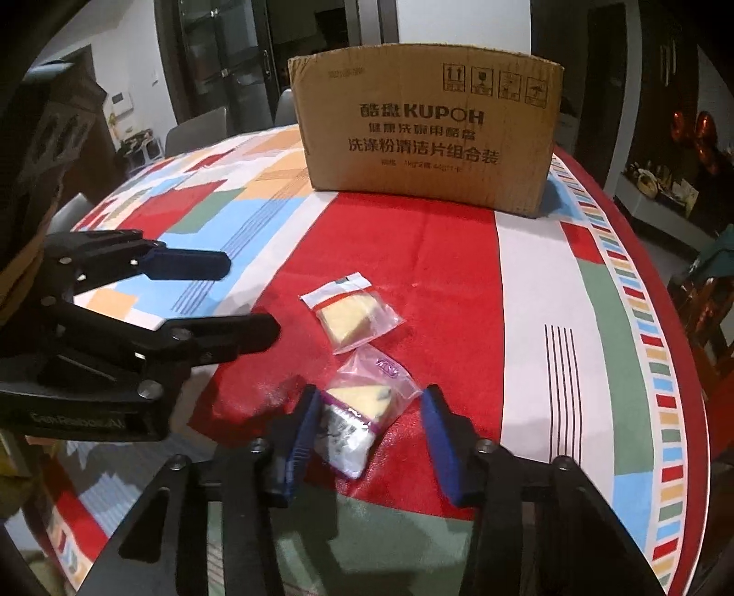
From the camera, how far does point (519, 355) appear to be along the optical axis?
138 mm

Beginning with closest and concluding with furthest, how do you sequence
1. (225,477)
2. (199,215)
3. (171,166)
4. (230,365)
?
(225,477)
(230,365)
(199,215)
(171,166)

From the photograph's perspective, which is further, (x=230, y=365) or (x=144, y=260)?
(x=230, y=365)

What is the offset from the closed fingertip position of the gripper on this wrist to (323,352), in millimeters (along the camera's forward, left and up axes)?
(21, 27, 17)

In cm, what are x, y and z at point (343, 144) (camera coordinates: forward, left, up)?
(22.7, 2.6, 15.9)

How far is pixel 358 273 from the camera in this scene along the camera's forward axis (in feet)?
0.607

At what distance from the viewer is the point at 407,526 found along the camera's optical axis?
9.2 cm

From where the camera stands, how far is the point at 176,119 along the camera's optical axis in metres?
1.254

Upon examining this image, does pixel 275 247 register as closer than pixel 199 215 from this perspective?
Yes

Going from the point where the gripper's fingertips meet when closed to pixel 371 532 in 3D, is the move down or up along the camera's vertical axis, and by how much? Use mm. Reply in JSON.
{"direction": "down", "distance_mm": 52}

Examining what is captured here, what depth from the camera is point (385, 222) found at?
0.228 m

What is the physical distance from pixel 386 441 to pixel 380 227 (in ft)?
0.546

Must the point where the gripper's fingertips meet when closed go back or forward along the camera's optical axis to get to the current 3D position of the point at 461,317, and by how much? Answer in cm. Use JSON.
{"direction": "forward", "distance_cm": 2.9}

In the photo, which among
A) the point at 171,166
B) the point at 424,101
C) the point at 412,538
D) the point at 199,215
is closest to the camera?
the point at 412,538

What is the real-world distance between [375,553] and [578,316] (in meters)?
0.178

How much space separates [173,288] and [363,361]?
0.186 metres

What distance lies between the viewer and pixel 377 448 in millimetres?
115

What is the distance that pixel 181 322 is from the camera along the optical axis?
0.279ft

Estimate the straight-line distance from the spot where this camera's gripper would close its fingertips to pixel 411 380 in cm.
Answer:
1.9

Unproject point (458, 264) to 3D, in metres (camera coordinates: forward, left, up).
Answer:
(0.188, -0.061, 0.036)

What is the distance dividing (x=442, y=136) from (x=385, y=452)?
22.8cm

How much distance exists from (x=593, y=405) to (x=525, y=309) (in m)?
0.074

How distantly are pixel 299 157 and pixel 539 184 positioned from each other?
0.344m

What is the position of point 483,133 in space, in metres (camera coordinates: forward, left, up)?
(0.179, -0.089, 0.146)

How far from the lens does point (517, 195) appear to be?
0.211 metres

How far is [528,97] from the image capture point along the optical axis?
0.455 ft

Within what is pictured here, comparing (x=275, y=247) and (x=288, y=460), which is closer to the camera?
(x=288, y=460)
